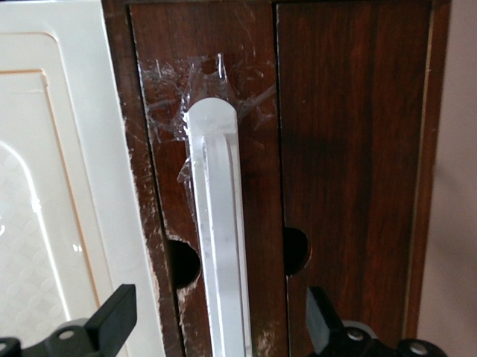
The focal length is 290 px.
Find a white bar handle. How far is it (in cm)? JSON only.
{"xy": [218, 238], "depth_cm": 17.9}
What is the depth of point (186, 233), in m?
0.195
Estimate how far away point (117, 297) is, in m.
0.128
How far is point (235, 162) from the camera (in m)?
0.171
